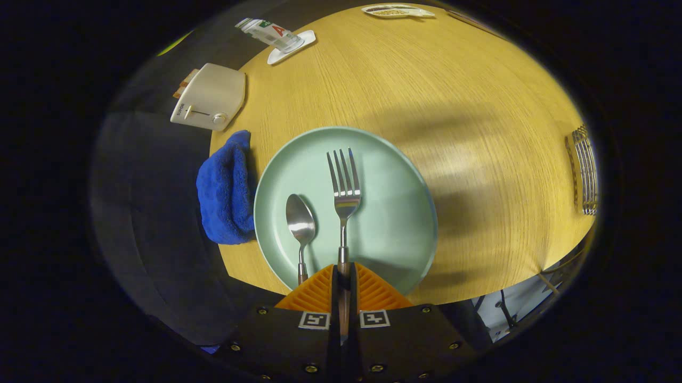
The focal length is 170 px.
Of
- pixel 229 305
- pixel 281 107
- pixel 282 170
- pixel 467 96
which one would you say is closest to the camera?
pixel 467 96

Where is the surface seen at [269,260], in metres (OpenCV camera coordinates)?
(-0.091, 0.086, 0.186)

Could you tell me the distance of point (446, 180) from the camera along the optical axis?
0.124 meters

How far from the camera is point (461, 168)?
0.117 metres

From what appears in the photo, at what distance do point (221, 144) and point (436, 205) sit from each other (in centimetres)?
45.4

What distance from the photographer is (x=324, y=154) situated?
168mm

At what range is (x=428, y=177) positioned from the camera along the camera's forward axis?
0.431ft

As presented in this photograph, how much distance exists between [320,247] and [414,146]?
14.7 cm

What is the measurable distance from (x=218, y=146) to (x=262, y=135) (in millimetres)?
217

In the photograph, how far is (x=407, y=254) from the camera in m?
0.128

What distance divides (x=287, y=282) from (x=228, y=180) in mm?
168

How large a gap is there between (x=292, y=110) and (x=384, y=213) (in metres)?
0.202

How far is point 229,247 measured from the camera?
30.8cm

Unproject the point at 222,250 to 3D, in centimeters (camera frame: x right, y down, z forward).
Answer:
(-29.9, 14.5, 33.4)

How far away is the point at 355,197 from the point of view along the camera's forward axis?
5.80 inches

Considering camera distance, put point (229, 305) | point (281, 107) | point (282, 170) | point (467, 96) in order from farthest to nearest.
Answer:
point (229, 305) > point (281, 107) > point (282, 170) > point (467, 96)

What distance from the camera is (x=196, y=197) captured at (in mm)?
576

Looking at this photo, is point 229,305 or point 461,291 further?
point 229,305

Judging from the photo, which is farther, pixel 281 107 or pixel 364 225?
pixel 281 107

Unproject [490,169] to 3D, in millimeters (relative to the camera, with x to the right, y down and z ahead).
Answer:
(119, -27, 103)

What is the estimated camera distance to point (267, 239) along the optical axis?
0.195 metres

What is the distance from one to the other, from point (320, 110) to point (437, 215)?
0.607ft

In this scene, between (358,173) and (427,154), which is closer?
(427,154)
